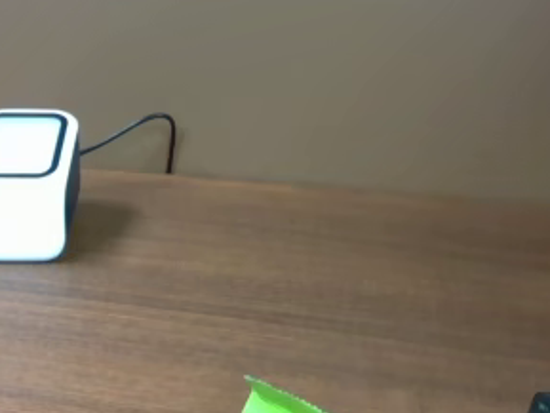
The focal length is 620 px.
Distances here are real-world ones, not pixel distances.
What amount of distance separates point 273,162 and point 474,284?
0.783ft

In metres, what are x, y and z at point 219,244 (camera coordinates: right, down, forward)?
(-0.047, 0.032, 0.516)

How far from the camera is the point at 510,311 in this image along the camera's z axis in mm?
461

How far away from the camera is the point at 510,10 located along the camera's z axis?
1.828 ft

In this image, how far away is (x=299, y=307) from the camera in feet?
1.462

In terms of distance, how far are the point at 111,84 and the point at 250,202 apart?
0.185m

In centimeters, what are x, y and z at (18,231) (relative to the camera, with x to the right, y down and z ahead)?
(-19.8, 1.9, 46.0)

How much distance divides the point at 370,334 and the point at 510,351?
91 mm

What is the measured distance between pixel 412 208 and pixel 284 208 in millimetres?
122

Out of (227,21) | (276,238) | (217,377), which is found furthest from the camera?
(227,21)

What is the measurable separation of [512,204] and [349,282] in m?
0.235

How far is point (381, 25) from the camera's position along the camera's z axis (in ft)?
1.865

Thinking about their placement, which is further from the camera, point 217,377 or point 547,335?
point 547,335

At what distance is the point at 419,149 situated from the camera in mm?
621

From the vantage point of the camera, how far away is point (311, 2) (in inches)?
22.14

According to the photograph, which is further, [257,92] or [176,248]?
[257,92]

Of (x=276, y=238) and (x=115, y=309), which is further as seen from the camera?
(x=276, y=238)

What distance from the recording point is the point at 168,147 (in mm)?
636

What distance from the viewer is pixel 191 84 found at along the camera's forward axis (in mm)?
604

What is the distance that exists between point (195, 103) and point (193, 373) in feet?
1.035

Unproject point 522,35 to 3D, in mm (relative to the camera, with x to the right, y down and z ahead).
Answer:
(220, -153, 566)

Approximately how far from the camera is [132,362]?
1.240 ft

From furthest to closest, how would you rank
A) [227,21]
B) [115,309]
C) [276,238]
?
[227,21] → [276,238] → [115,309]
